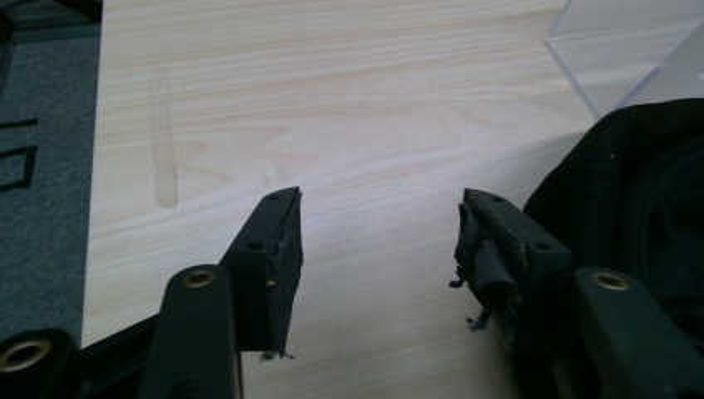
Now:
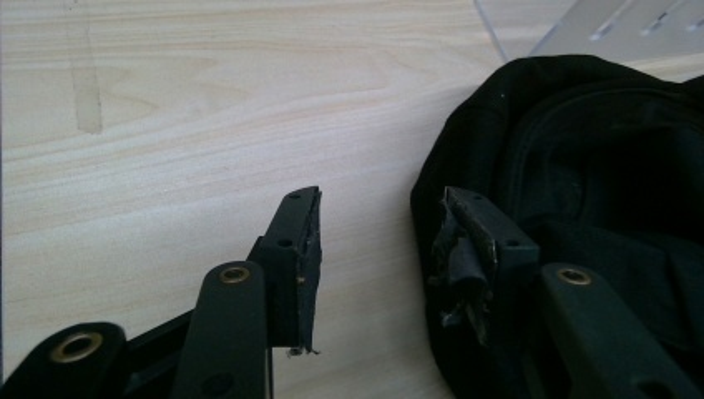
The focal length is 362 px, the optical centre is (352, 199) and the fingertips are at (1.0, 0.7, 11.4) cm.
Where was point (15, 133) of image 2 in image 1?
[101, 211]
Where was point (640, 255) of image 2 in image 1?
out of view
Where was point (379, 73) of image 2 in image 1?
[451, 131]
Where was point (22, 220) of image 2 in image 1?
[102, 298]
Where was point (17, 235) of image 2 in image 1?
[97, 315]
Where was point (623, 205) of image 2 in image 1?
out of view
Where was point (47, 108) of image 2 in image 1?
[130, 185]
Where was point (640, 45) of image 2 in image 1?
out of view
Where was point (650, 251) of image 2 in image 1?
out of view
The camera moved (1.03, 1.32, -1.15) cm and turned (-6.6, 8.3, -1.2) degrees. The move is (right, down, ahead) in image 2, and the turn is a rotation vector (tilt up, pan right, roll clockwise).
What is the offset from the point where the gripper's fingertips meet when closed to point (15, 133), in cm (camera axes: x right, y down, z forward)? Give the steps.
In image 1: (101, 211)
Lens distortion: small
Without the rotation = (101, 211) rotated by (6.6, -8.3, 1.2) degrees = (13, 161)
Shift in y = 161 − 133 = 28 px
Pixels from centre = 161 − 199 = -38 px
Depth = (focal length × move down − pixels from centre × move ahead) / shift = (362 × 1.32 − (-38) × (-1.15)) / 28 = (477.84 − 43.7) / 28 = 434.14 / 28 = 15.5 cm
Right of the camera ≈ -14.6 cm
Down from the camera ≈ -2.9 cm
From the fingertips = (right, down, depth) − fingertips = (-14.6, -2.9, 15.5) − (1.0, 0.7, 11.4) = (-15.6, -3.6, 4.1) cm
Is that point where the fingertips would close? no
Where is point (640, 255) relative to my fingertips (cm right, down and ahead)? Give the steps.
In image 1: out of view, so can't triangulate
Estimated depth ≈ 11.2 cm
Right of the camera = (x − centre x) × depth / focal length = (640 − 352) × 11.2 / 362 = 8.9 cm
Down from the camera = (y − centre y) × depth / focal length = (255 − 199) × 11.2 / 362 = 1.7 cm
From the fingertips = (right, down, depth) − fingertips = (8.9, 1.7, 11.2) − (1.0, 0.7, 11.4) = (7.9, 1.0, -0.2) cm
Is that point where the fingertips would close? no
